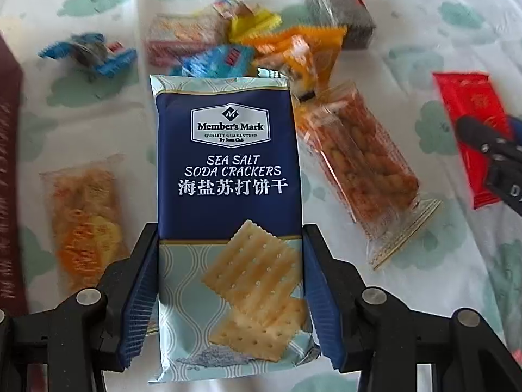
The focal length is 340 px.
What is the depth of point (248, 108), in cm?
11.8
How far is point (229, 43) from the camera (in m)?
0.212
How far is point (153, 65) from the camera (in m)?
0.218
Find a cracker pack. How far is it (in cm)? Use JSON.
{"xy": [232, 306], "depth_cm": 10.0}
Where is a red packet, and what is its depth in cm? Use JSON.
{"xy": [468, 93], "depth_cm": 20.5}
